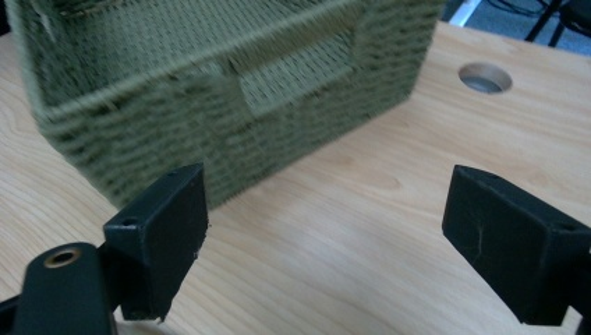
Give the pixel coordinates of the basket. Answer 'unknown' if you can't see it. (173, 119)
